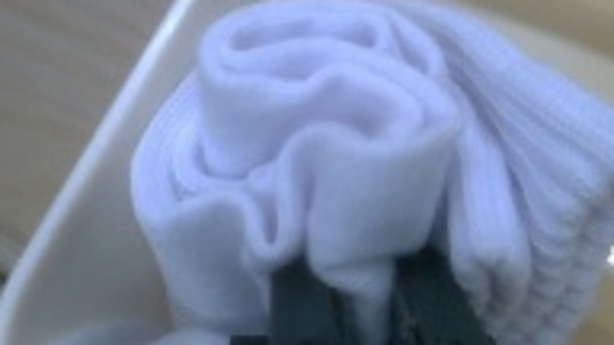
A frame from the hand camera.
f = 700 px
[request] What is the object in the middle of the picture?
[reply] It is a rolled-up piece of white or pale lavender fabric, possibly a sock.
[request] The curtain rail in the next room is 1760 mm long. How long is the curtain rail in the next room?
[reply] The curtain rail in the next room is 1760 mm long.
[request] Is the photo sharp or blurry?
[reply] The photo is rather soft and blurry, with little fine detail.
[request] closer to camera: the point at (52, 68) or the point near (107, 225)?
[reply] the point near (107, 225)
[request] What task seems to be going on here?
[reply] A gripper seems to be picking up or putting down a rolled piece of fabric at a light-coloured container.
